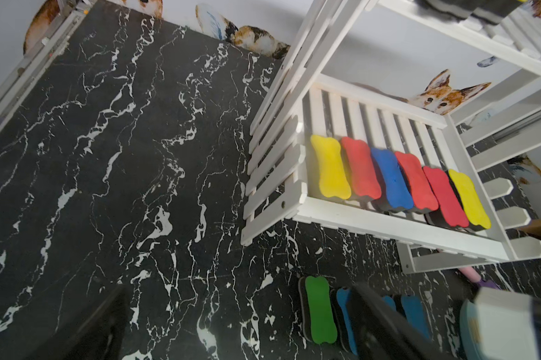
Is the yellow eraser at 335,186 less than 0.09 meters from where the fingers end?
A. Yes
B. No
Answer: B
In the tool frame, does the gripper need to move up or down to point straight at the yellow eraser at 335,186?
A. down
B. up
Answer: A
